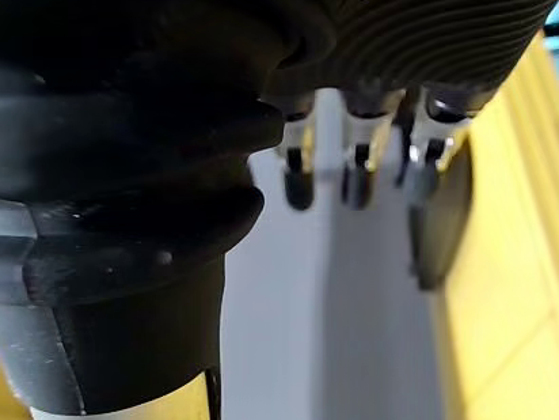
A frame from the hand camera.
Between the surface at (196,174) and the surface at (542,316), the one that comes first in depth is the surface at (196,174).
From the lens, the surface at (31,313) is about 61 millimeters away.
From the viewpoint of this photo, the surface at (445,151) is 163 millimeters away.
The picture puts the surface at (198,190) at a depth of 65 millimeters.
